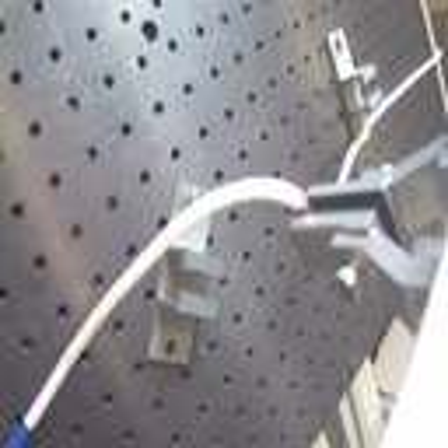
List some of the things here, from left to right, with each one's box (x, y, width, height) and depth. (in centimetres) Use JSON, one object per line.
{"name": "gray metal bracket", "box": [147, 178, 73, 186], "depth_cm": 20.3}
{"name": "gray metal bracket", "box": [326, 28, 56, 108], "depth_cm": 34.2}

